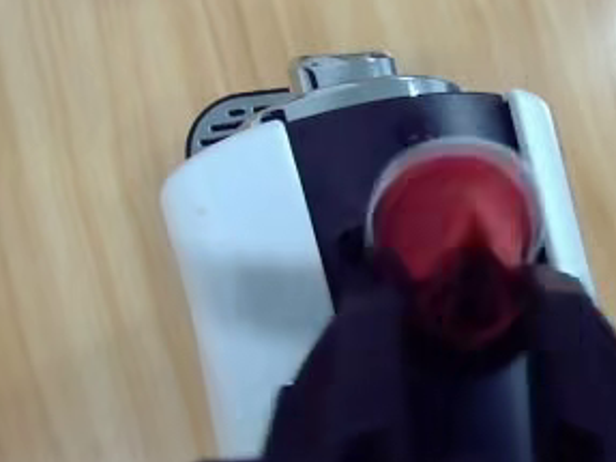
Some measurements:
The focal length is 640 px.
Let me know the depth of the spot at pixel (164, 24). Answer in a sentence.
The z-distance from the camera to the spot at pixel (164, 24) is 36.0 centimetres.
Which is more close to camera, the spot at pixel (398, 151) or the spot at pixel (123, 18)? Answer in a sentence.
Looking at the spot at pixel (398, 151) and the spot at pixel (123, 18), what sits nearer the lens is the spot at pixel (398, 151).
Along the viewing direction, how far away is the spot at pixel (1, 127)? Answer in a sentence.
The spot at pixel (1, 127) sits 34.1 centimetres from the camera.
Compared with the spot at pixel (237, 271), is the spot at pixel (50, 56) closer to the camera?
no
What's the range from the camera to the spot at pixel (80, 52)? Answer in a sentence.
In this image, the depth of the spot at pixel (80, 52) is roughly 35.3 centimetres.
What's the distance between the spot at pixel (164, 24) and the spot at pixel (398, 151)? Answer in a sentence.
The estimated distance from the spot at pixel (398, 151) to the spot at pixel (164, 24) is 25.6 centimetres.
